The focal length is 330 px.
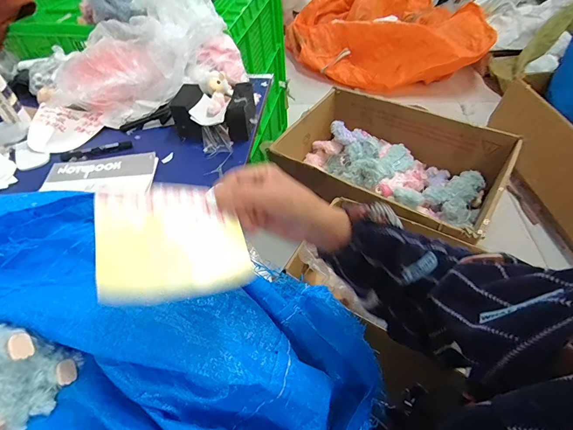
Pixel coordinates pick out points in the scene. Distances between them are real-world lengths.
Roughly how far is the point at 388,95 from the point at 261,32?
970 mm

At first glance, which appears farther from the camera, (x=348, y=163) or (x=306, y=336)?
(x=348, y=163)

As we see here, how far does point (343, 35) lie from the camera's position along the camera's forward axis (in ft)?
6.239

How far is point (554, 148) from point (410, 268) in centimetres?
107.5

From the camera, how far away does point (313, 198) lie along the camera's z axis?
1.111 feet

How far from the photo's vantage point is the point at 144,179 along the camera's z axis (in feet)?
1.975

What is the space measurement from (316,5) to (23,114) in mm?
2015

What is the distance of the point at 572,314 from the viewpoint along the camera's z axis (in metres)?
0.227

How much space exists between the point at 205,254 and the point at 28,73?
86.0cm

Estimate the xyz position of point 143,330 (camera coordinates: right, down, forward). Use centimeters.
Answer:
(-14.4, 11.6, 33.3)

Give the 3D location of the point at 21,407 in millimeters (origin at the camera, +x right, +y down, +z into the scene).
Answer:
(-270, 196, 338)

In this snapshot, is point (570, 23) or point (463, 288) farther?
point (570, 23)

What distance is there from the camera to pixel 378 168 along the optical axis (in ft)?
3.642

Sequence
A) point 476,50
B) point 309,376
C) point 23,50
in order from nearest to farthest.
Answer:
1. point 309,376
2. point 23,50
3. point 476,50

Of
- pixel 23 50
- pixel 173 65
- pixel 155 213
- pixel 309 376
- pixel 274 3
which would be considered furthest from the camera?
pixel 274 3

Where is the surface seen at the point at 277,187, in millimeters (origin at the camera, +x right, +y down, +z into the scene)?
(-9, -27, 323)

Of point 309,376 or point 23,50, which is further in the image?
point 23,50

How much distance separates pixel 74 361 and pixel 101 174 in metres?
0.365

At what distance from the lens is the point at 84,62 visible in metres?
0.674

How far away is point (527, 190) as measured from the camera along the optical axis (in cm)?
121.0

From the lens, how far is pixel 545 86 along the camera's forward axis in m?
1.192

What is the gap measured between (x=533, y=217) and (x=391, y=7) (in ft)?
5.763

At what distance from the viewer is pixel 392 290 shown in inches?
14.28
